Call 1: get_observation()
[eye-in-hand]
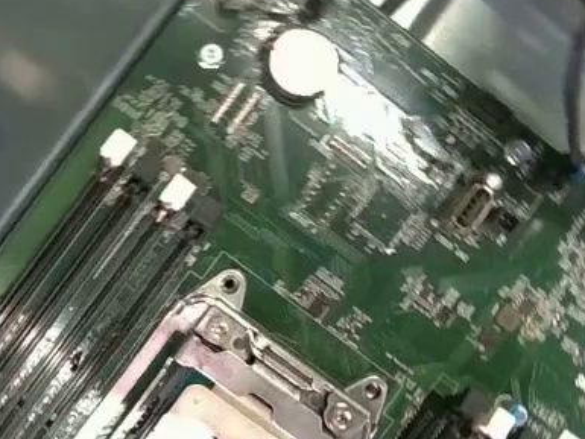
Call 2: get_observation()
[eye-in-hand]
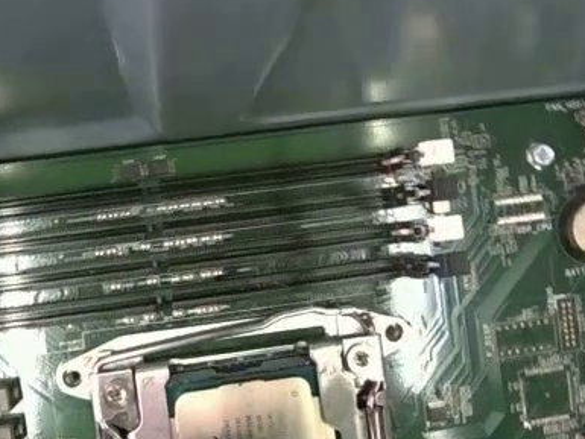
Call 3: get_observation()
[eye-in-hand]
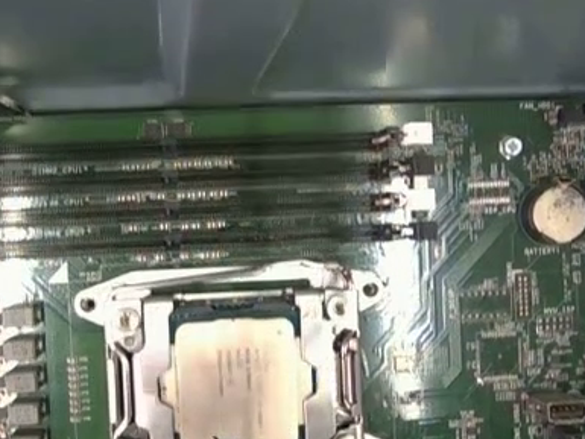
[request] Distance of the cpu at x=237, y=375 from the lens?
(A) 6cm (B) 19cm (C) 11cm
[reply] B
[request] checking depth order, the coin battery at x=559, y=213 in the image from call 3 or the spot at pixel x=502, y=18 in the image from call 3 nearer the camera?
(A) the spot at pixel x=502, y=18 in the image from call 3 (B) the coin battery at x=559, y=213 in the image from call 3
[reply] A
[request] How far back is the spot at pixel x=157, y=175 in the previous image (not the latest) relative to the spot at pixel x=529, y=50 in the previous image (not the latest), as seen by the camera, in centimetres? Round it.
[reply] 3cm
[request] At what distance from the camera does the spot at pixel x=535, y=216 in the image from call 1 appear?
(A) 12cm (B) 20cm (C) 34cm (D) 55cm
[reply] B
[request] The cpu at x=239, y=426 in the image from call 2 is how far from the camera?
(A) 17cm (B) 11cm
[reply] A
